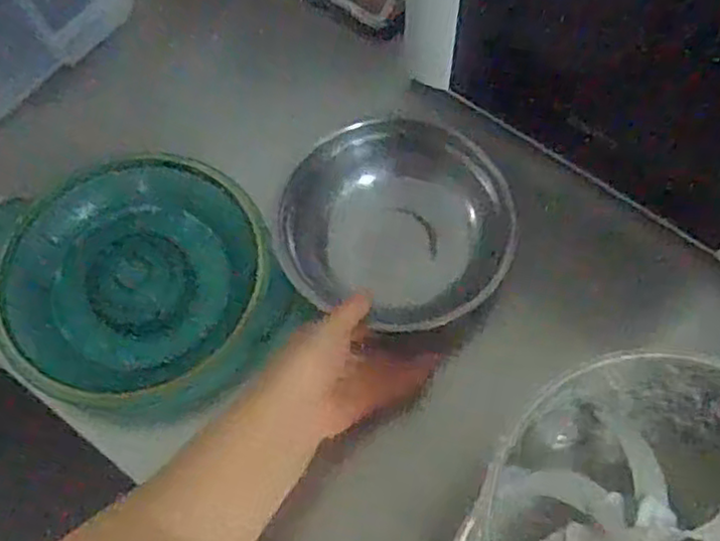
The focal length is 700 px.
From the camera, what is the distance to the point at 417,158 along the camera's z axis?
1.755 feet

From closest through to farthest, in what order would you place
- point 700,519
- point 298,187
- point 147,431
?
point 700,519
point 147,431
point 298,187

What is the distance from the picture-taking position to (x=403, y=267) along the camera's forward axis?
1.829ft

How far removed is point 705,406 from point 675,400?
18 millimetres

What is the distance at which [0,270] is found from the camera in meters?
0.525

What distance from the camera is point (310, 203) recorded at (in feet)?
1.775

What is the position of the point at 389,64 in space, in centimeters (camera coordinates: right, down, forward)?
(2.7, -18.6, 64.1)

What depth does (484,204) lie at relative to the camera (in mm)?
533

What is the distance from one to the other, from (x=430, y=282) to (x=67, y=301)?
0.895 ft

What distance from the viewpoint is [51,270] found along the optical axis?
53.2cm

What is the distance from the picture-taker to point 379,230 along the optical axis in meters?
0.551

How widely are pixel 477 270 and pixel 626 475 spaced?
0.187 metres

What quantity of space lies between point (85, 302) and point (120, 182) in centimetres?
10.3

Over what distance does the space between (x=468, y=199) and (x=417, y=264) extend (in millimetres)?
65

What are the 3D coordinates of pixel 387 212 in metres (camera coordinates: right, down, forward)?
(0.021, -0.046, 0.548)

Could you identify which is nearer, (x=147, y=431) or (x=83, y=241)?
(x=147, y=431)

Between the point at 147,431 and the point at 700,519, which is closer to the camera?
the point at 700,519

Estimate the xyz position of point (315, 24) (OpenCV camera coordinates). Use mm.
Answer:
(-40, -225, 652)

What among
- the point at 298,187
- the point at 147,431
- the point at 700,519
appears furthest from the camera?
the point at 298,187

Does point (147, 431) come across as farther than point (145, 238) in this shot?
No

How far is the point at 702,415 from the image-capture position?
424 millimetres

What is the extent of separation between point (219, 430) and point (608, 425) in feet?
0.825

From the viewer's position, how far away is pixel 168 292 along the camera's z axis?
53.8 cm
